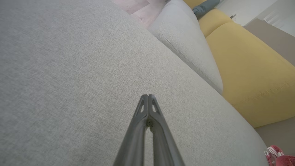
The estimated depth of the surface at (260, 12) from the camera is 50.4in.
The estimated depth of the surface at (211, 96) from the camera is 13.9in.
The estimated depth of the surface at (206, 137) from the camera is 8.9in.
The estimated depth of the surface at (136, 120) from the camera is 2.9in.
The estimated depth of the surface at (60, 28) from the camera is 6.5in.
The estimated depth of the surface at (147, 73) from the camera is 8.7in.
